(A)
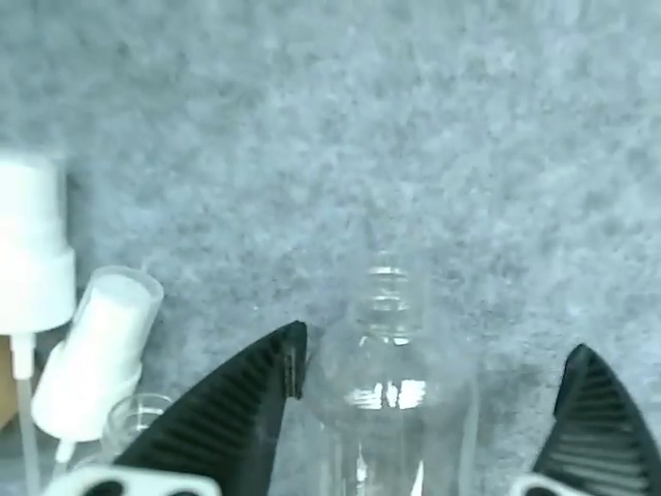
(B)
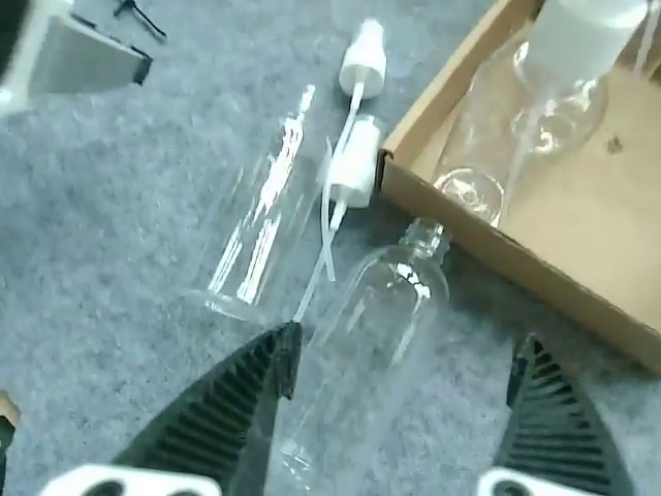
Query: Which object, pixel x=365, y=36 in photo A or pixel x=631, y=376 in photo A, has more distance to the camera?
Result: That would be pixel x=631, y=376 in photo A.
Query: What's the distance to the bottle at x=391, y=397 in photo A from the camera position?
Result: The camera is 12.6 cm from the bottle at x=391, y=397 in photo A.
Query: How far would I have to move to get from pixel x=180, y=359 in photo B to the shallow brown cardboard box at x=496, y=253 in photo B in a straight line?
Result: The distance is about 14.0 cm.
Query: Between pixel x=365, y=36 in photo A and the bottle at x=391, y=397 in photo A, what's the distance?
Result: That's roughly 9.1 cm.
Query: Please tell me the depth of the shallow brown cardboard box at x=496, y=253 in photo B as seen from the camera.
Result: Its depth is about 19.0 cm.
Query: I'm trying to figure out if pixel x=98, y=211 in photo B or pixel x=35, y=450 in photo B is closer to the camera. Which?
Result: Pixel x=35, y=450 in photo B is nearer.
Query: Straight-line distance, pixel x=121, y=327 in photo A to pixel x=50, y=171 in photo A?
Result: ~3.9 cm
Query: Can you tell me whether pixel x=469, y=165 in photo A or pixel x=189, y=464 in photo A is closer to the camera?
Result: Pixel x=189, y=464 in photo A.
